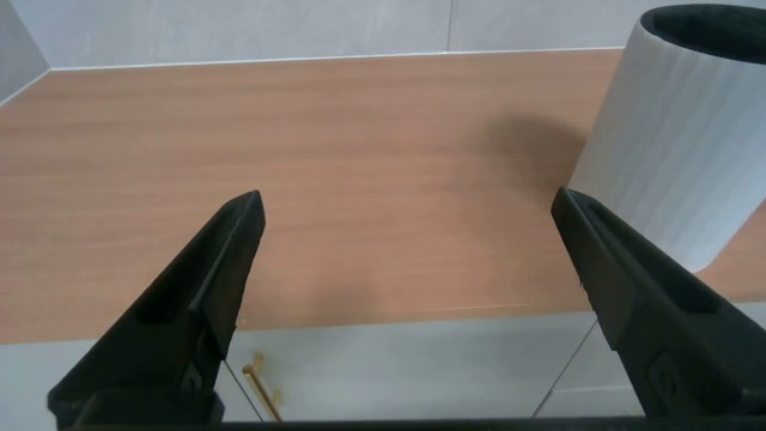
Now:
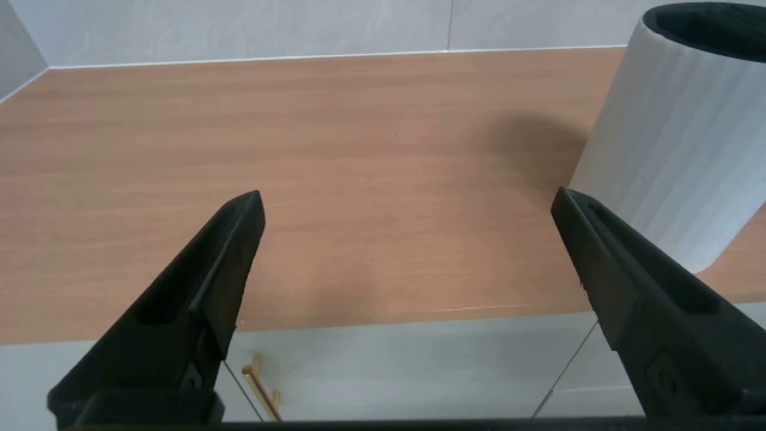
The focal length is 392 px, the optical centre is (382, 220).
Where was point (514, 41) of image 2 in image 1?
[513, 42]
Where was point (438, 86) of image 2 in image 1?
[438, 88]
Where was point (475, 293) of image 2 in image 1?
[475, 293]
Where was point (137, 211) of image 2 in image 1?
[138, 211]
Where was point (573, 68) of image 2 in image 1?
[573, 70]
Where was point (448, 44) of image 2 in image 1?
[447, 46]
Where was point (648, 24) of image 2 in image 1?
[645, 26]
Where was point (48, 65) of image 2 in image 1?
[50, 66]
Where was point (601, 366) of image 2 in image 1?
[601, 367]
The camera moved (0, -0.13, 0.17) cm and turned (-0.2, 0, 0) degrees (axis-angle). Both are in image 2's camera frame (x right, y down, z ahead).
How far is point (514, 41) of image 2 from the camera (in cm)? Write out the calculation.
Same point in image 1: (513, 42)
Lens distortion: small
With the camera's turn undone = (513, 42) rotated by (0.2, 0, 0) degrees = (513, 40)
Parallax in x = 513 − 514 = -1 px, too small to triangulate
Depth by eye ≈ 74.1 cm
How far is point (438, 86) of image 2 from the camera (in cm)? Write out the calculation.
Same point in image 1: (438, 88)
Lens distortion: small
With the camera's turn undone = (438, 88) rotated by (0.2, 0, 0) degrees = (438, 86)
Parallax in x = 438 − 438 = 0 px, too small to triangulate
Depth by eye ≈ 61.8 cm
